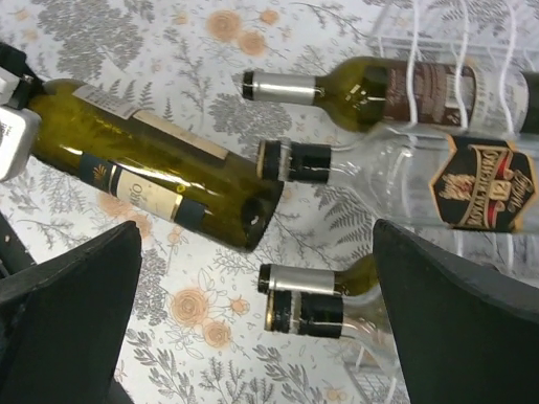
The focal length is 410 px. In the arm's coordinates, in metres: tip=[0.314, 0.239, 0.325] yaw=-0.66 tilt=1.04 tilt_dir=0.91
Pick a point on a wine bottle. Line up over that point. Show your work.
Wine bottle: at (95, 137)
Spot straight below the gripper: (258, 241)
Offset right in the image ≈ -0.122 m
Offset up in the image ≈ 0.077 m
Image right, in the arm's axes = (cos(yaw), sin(yaw)) = (cos(-0.66), sin(-0.66)) = (0.790, -0.613)
Image up, in the arm's axes = (-sin(yaw), cos(yaw)) = (0.613, 0.790)
Move = offset right * image right + offset up * image up = -0.122 * (0.790, -0.613) + 0.077 * (0.613, 0.790) = (-0.049, 0.136) m
New position = tip + move = (0.314, 0.239) + (-0.049, 0.136) = (0.265, 0.375) m
Distance to move = sqrt((-0.049)^2 + 0.136^2) = 0.145 m
Lined up before the move (within 0.02 m)? 0.145 >= 0.02, so no
